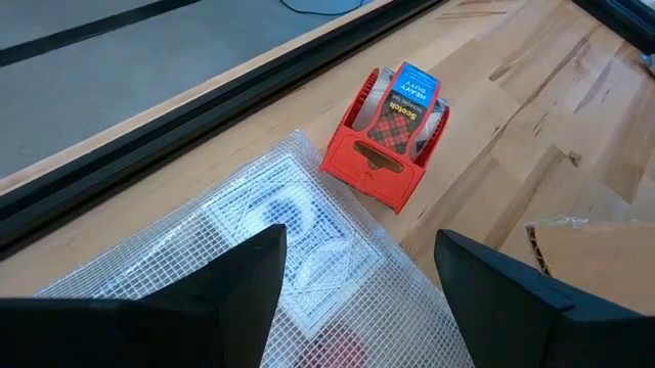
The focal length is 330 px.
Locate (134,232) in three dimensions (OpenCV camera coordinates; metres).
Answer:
(-0.112, 0.026, 0.189)

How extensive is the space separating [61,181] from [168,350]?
18.4cm

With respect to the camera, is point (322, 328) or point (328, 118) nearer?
point (322, 328)

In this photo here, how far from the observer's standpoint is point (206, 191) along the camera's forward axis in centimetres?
21.0

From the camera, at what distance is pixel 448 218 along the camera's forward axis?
0.809ft

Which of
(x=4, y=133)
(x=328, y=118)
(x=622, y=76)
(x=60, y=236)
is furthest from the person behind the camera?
(x=4, y=133)

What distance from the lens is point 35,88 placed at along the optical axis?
3.425 feet

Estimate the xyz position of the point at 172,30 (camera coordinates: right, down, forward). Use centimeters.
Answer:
(-62.5, -62.0, 129.7)

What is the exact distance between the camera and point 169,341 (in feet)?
0.14

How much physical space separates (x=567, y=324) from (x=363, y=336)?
14.4cm

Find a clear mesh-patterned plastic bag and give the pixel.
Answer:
(338, 268)

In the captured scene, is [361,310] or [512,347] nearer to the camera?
[512,347]

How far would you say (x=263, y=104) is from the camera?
9.90 inches

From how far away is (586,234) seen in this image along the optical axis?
0.896ft

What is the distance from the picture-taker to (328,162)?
0.664 feet

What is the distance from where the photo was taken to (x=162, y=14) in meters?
1.32

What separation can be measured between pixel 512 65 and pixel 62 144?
1180 mm

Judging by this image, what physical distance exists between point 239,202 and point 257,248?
0.13 metres
